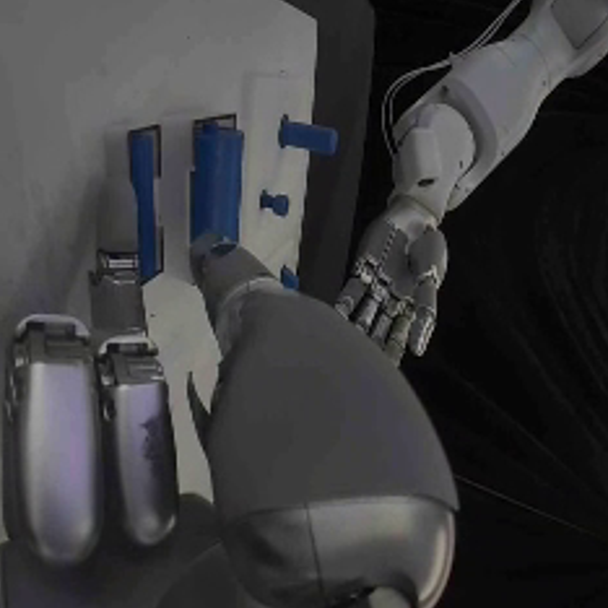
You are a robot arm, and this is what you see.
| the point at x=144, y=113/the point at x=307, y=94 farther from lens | the point at x=307, y=94 |
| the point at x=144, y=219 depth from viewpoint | 5 in |
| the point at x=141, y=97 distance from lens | 5 in |
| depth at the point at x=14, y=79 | 3 in |
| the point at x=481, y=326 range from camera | 37 in |
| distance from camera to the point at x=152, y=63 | 5 in |
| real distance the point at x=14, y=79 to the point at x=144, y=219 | 3 in |
